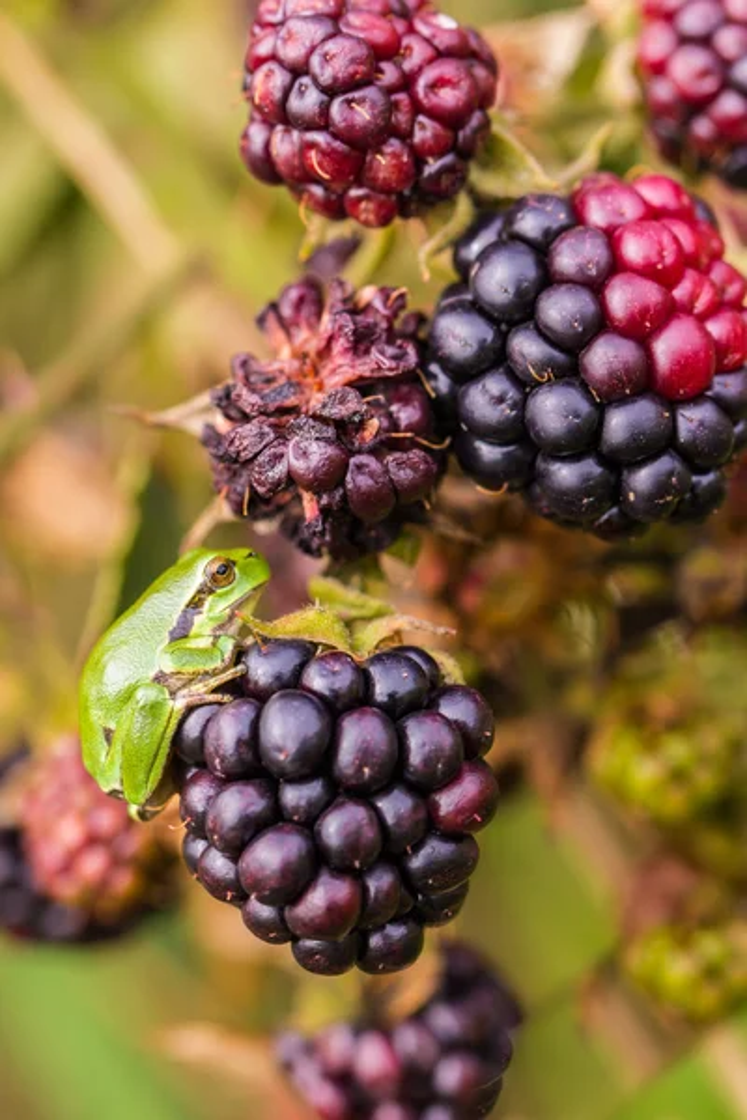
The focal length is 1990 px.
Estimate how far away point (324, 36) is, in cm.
14.3
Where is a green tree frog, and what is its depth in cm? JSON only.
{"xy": [163, 671], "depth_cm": 14.3}
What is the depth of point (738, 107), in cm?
17.1
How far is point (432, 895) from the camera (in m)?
0.14
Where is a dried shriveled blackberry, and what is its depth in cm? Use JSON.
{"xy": [327, 420], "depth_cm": 14.0}
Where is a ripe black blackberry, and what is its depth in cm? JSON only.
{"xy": [337, 799], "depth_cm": 13.3}
